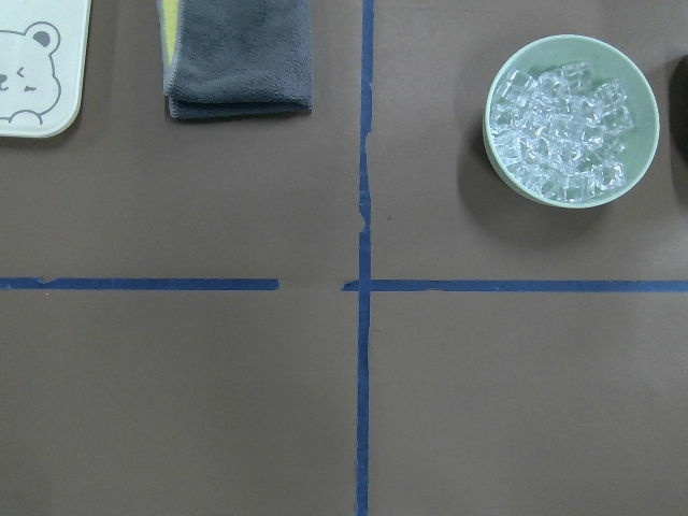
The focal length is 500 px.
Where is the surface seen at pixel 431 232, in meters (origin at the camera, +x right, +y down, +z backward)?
(0.074, -0.020, -0.426)

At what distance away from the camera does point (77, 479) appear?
0.401 metres

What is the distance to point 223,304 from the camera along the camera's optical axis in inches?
16.37

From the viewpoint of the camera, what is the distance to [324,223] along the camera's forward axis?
423 millimetres

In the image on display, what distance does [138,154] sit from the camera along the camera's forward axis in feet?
1.387

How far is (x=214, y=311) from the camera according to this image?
1.362 feet

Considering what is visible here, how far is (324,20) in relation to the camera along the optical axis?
43.7 centimetres

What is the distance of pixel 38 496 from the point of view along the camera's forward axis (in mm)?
399

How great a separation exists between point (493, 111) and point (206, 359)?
0.307 meters

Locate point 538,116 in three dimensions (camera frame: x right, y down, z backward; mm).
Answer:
(155, -113, -400)

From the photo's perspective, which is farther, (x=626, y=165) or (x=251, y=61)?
(x=251, y=61)

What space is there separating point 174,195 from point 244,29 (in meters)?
0.152

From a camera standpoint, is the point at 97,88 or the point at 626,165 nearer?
the point at 626,165

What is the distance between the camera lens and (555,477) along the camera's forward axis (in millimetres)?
414

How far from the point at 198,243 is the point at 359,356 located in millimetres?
166

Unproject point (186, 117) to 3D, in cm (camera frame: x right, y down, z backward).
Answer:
(-13.5, -11.8, -42.1)

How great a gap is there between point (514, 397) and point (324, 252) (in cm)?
20.1

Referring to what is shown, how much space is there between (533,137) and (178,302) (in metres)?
0.320

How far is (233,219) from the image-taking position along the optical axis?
42.1 centimetres

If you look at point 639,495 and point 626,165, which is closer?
point 626,165

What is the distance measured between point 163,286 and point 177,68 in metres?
0.180
